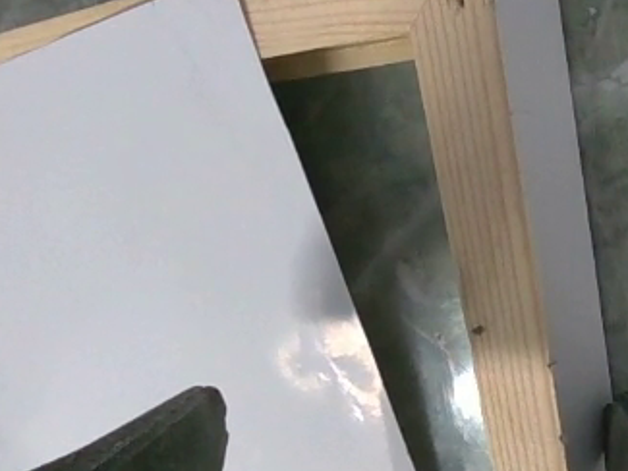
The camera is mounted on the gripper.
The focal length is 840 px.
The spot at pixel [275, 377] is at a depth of 19.0 cm.
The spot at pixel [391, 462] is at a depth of 17.8 cm.
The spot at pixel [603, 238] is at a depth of 13.7 cm.
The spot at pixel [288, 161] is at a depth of 16.5 cm.
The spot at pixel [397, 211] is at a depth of 16.4 cm.
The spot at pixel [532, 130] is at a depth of 12.3 cm.
